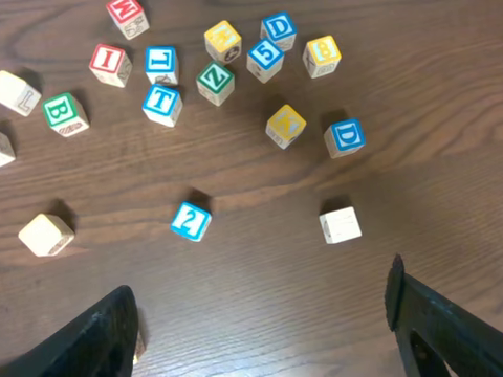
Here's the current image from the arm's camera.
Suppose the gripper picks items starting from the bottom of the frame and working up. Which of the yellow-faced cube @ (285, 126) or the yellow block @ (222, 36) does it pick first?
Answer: the yellow-faced cube
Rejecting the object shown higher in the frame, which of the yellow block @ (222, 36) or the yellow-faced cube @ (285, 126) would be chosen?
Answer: the yellow-faced cube
